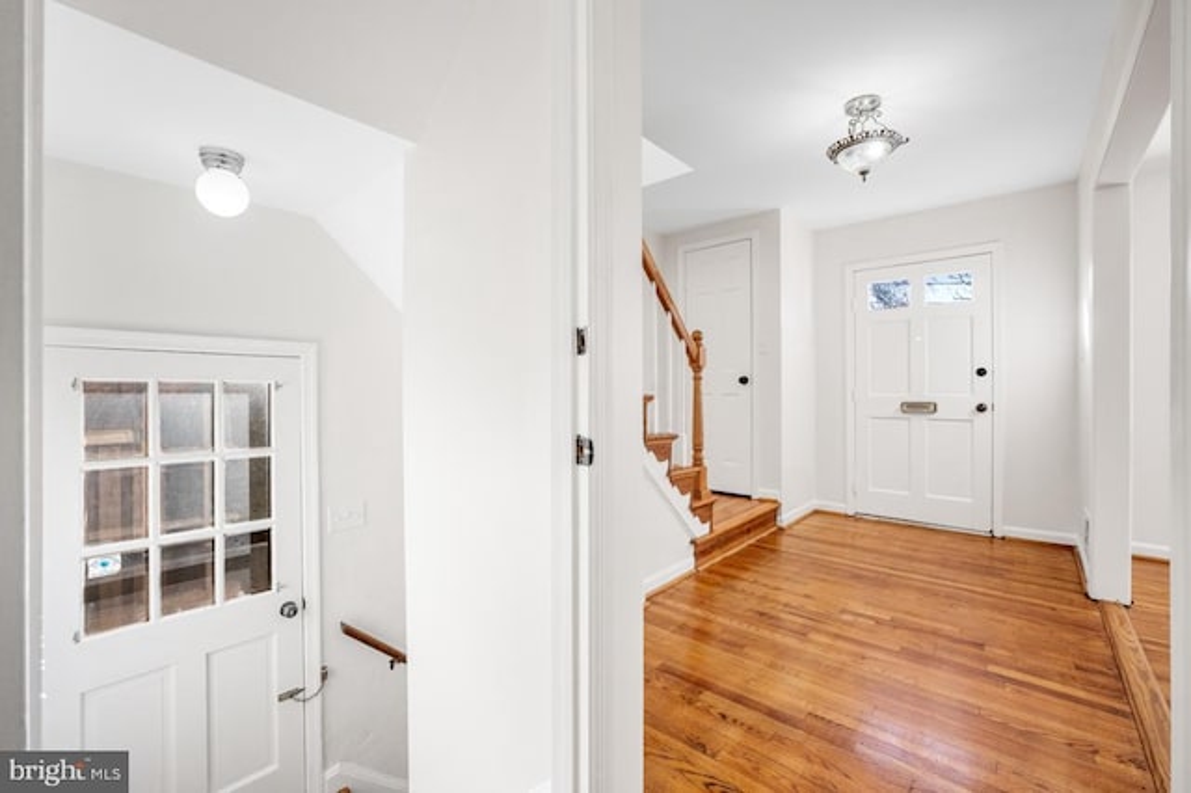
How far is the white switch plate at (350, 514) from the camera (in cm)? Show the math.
Endpoints: (327, 521), (367, 513)
Real size ≈ 20.8 cm
Apparent size = sqrt((367 - 327)^2 + (521 - 513)^2) = 41 px
Focal length ≈ 510 px
Depth = focal length * real size / apparent size = 510 * 20.8 / 41 = 258.7 cm
